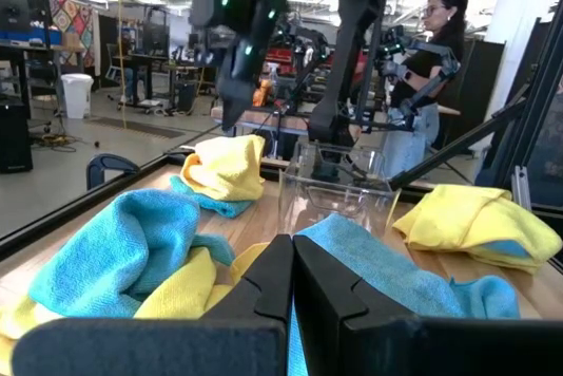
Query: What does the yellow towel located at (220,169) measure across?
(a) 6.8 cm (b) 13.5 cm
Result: (b)
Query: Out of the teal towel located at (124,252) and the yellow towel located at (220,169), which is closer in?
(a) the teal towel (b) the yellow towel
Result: (a)
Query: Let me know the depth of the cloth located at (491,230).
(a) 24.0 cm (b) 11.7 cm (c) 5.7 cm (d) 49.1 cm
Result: (d)
